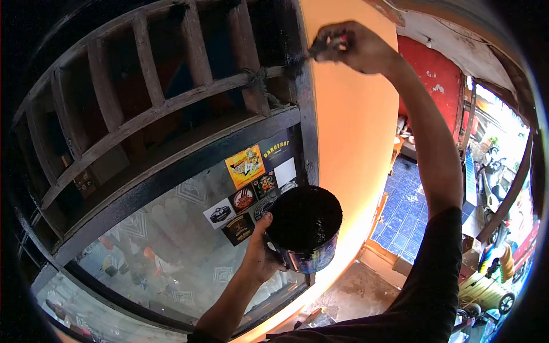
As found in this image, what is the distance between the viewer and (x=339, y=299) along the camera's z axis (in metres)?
1.353

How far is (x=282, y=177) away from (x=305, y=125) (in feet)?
0.439

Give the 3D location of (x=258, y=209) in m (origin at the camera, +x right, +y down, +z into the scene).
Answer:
(-0.038, 0.082, 0.407)

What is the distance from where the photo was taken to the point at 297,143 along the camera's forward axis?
1.280 feet

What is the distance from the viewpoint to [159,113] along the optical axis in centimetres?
18.6

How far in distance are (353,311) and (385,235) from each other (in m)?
1.002

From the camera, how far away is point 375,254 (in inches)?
54.46

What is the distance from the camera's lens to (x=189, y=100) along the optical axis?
207 millimetres

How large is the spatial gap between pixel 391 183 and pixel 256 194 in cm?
276.3

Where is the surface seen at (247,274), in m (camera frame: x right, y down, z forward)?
(-0.049, 0.181, 0.279)

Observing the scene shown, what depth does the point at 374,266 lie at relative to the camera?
4.674 ft

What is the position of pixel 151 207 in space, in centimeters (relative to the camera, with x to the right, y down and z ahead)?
(-26.7, 7.1, 30.8)

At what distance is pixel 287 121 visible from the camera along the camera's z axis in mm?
332

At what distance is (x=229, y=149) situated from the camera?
29.2 centimetres

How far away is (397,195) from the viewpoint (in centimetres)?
219.5

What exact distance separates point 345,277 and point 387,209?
1.153 meters
